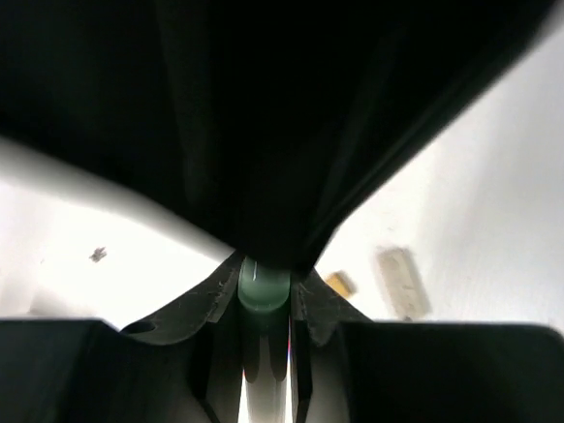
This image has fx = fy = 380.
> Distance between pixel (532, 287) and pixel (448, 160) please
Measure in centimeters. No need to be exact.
My estimate is 11 cm.
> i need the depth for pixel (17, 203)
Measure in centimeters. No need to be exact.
That's 46 cm.
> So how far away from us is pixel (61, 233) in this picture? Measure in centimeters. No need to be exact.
43 cm or so.
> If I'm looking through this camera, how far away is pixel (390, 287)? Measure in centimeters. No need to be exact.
I'd estimate 30 cm.
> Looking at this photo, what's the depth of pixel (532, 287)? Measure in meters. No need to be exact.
0.27 m.
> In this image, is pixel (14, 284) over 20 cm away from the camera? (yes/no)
yes
